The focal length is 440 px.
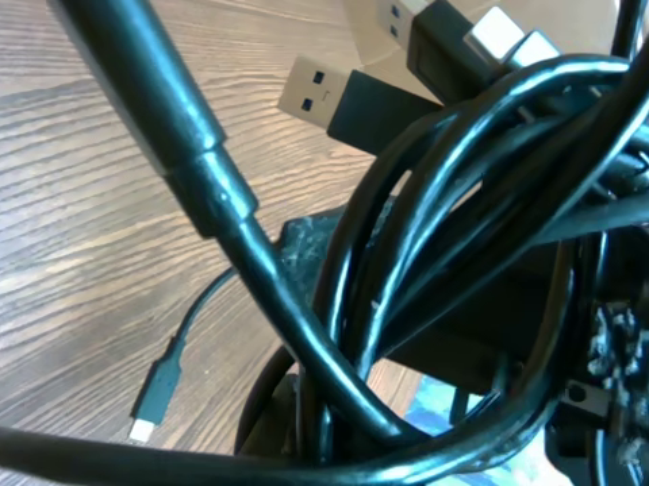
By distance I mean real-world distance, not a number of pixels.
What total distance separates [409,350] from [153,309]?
0.250m

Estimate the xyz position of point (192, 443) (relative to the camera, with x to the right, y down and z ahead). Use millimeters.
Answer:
(-107, 164, 357)

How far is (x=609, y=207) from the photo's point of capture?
0.085m

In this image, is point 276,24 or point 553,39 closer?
point 276,24

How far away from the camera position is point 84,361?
0.300 m

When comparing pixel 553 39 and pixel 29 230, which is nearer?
pixel 29 230

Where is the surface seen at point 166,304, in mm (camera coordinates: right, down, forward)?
(-130, 51, 365)

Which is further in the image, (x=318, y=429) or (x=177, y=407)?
(x=177, y=407)

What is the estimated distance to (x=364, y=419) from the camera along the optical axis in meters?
0.066

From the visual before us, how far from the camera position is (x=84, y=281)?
0.311 metres

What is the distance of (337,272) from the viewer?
0.079 meters

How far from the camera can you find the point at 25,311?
10.85 inches

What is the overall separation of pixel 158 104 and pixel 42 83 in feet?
1.112

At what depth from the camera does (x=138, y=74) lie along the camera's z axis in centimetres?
4.7

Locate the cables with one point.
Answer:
(476, 243)

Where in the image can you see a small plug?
(158, 393)

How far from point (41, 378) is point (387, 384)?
0.489 meters

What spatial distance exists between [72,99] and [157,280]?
15.3 centimetres

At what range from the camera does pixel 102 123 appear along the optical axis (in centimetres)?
34.9
